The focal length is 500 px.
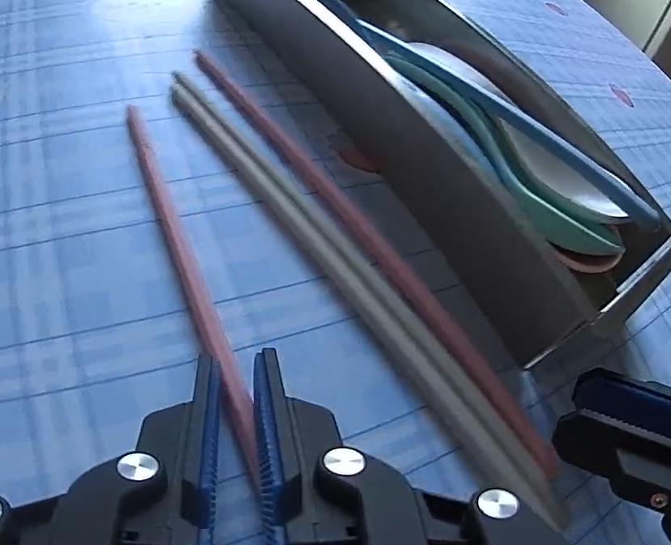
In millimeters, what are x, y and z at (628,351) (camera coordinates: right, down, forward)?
(128, 34, 187)

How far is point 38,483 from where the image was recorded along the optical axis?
99mm

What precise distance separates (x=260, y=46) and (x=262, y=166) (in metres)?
0.092

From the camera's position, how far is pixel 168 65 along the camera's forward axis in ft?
0.662

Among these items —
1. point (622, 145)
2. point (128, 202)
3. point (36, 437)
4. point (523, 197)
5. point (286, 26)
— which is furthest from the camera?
point (622, 145)

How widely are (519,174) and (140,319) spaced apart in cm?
15.2

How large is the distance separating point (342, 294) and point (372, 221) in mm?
36

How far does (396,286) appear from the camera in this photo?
6.59 inches

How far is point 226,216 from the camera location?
16.3 cm

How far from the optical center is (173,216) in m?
0.155

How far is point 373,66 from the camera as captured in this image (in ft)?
0.558

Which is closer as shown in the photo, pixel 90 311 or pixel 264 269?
pixel 90 311

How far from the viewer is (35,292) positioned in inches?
4.96

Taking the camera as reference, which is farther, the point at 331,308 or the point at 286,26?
the point at 286,26

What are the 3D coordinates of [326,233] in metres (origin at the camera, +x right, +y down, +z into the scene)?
(-0.003, -0.013, 0.168)

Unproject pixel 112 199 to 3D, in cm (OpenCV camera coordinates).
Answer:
(-7.4, -2.4, 15.3)

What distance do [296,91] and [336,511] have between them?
0.605 feet

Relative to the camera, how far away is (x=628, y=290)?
0.142 meters

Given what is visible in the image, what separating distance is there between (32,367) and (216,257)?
0.065 metres

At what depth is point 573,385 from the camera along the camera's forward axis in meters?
0.167

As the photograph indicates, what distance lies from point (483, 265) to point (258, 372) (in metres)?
0.090

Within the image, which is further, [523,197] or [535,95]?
[535,95]

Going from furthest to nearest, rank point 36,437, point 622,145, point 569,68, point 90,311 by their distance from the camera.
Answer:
point 569,68 > point 622,145 > point 90,311 > point 36,437
